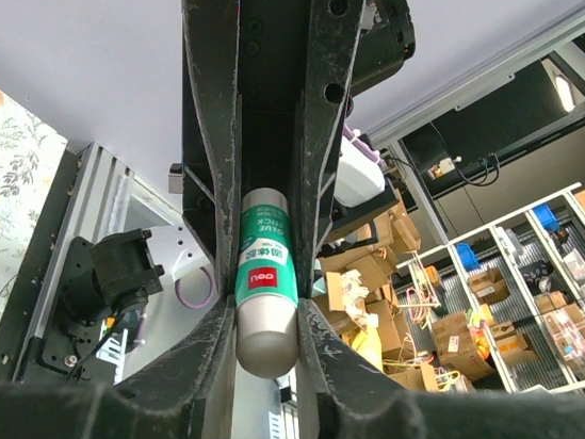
**How far does the camera sit from the glue stick (centimeters)?**
13.7 centimetres

